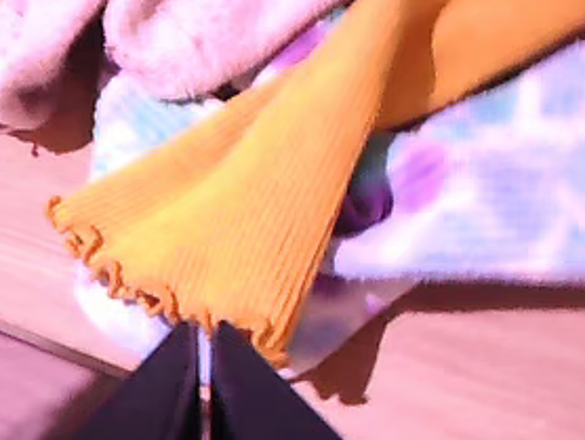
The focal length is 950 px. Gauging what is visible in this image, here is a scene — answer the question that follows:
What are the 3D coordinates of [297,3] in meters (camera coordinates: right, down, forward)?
(0.002, -0.068, 0.295)

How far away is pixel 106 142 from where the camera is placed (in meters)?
0.288

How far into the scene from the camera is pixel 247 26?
0.292m

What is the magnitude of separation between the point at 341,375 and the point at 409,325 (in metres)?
0.022

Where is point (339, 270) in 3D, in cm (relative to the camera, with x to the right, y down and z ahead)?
(1.2, 1.2, 24.1)

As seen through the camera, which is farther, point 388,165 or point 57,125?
point 57,125

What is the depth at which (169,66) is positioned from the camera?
28.5 cm

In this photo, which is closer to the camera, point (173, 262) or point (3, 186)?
point (173, 262)

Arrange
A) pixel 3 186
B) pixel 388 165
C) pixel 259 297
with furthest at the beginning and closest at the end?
pixel 3 186 → pixel 388 165 → pixel 259 297

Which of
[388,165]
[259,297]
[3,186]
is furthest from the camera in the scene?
[3,186]

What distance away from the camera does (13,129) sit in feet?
1.051

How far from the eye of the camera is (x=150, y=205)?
0.865 feet

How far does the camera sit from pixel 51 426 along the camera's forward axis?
1120mm

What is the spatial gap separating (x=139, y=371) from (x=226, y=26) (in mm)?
193

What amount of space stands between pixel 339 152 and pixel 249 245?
0.034 meters

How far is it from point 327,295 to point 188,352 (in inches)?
5.26

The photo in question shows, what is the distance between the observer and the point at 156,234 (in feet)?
0.825

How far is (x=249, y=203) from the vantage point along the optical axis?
0.242 meters

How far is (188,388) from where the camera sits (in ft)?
0.359

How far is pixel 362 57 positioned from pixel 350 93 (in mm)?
11

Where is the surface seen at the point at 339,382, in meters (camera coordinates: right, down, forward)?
(0.012, 0.042, 0.256)

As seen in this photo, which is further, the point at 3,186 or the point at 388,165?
the point at 3,186

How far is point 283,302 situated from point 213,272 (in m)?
0.021
